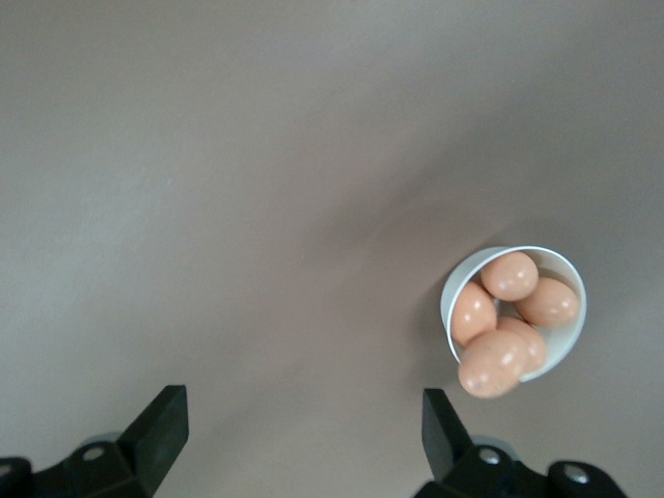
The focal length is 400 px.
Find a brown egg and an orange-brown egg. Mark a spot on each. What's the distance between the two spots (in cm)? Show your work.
Brown egg: at (473, 313), depth ~ 32.1 cm
Orange-brown egg: at (510, 324), depth ~ 33.7 cm
Gap in the image plane ~ 3.9 cm
Depth gap = 33.7 - 32.1 = 1.6 cm
Total distance = sqrt(gap in the image plane**2 + depth gap**2) = sqrt(3.9**2 + 1.6**2) = 4.2 cm
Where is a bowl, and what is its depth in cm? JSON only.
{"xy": [552, 264], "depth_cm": 33.0}
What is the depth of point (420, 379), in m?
0.377
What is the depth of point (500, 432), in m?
0.405
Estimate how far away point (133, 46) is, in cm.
28.0
